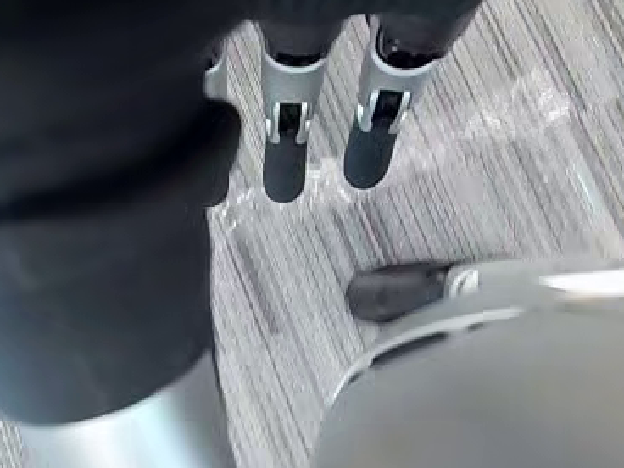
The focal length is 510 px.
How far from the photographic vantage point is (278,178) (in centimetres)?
22.7

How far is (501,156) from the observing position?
61.7cm

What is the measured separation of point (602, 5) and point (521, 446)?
0.639m

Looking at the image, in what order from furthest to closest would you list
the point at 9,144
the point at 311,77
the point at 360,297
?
the point at 360,297
the point at 311,77
the point at 9,144

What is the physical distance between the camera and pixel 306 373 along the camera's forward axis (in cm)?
57.7

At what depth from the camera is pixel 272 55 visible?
0.161m

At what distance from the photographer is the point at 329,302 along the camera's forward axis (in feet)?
1.941

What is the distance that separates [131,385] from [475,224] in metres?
0.584

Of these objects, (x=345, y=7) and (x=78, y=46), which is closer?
(x=78, y=46)

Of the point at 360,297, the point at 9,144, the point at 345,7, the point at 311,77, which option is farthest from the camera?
the point at 360,297

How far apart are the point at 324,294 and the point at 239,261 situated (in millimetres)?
107

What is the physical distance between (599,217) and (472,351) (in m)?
0.496

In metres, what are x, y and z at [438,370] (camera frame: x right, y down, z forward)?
(0.040, 0.044, 0.168)

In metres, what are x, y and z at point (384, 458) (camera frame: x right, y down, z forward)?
(0.020, 0.063, 0.143)

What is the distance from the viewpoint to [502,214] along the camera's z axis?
604 millimetres

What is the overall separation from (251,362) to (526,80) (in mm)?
430

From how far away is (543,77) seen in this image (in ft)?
2.072

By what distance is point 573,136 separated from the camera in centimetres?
61.7

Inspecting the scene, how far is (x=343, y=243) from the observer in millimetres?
605

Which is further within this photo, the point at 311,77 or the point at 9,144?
the point at 311,77

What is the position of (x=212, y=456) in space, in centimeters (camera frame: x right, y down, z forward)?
(-1.3, 3.0, 6.6)

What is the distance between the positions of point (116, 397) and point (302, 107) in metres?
0.149

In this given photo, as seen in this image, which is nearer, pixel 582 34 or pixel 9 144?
pixel 9 144
